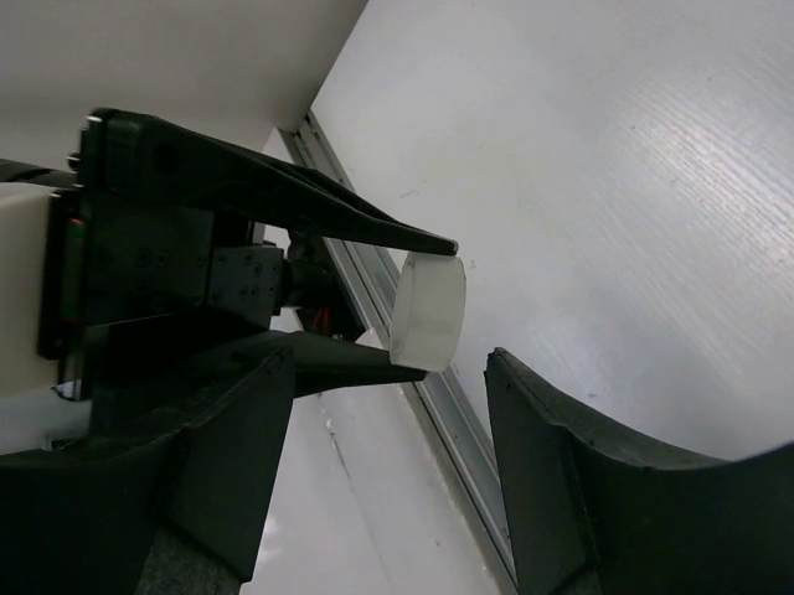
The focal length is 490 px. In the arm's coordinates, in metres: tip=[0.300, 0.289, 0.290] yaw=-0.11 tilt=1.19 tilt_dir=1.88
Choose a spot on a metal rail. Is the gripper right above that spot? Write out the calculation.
Metal rail: pixel (433, 409)
Spot straight below the gripper: (681, 360)
Error right in the image ≈ -0.238 m
Error up in the image ≈ -0.049 m
Image right, in the arm's axes = (cos(yaw), sin(yaw)) = (cos(-0.11), sin(-0.11)) = (0.994, -0.110)
Image up, in the arm's axes = (-sin(yaw), cos(yaw)) = (0.110, 0.994)
Move = error right × image right + error up × image up = -0.238 × (0.994, -0.110) + (-0.049) × (0.110, 0.994) = (-0.242, -0.023) m
New position = tip + move = (0.300, 0.289) + (-0.242, -0.023) = (0.058, 0.266) m
Distance to move = √((-0.242)² + (-0.023)²) = 0.243 m
Lined up (within 0.02 m)? 0.243 ≥ 0.02, so no
